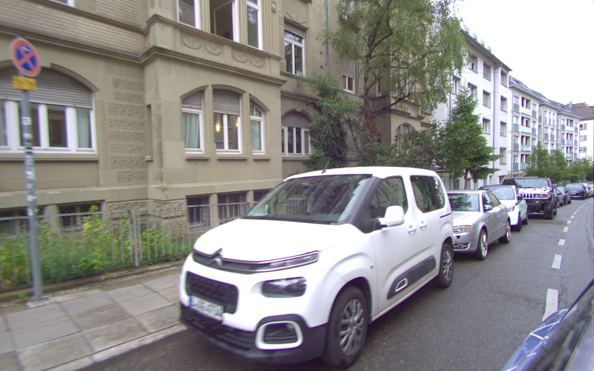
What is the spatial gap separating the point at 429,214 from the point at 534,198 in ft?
43.8

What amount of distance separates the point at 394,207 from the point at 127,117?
297 inches

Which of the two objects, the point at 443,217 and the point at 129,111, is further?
the point at 129,111

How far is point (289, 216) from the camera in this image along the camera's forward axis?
447cm

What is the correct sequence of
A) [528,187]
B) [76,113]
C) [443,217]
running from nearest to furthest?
[443,217]
[76,113]
[528,187]

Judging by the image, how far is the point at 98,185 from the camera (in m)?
7.70

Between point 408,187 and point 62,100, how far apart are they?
312 inches

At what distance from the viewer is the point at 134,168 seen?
26.9 ft

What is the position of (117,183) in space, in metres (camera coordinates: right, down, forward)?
(-4.53, 0.03, 7.91)

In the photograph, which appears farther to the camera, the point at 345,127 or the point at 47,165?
the point at 345,127

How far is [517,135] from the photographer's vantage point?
44916mm

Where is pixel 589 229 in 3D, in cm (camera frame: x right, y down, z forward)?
(991, 153, 1025)

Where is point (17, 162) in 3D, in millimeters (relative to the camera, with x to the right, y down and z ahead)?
(-5916, -399, 6601)

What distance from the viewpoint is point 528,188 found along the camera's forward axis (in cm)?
1434

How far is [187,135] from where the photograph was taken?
342 inches

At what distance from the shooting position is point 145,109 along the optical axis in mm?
8410

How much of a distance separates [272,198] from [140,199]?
574 cm

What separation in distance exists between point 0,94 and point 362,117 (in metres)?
11.3

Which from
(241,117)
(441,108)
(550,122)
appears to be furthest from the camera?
(550,122)

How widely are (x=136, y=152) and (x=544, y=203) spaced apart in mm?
16726

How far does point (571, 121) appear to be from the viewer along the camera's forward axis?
65825 millimetres

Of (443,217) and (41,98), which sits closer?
(443,217)

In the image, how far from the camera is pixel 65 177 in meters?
7.23
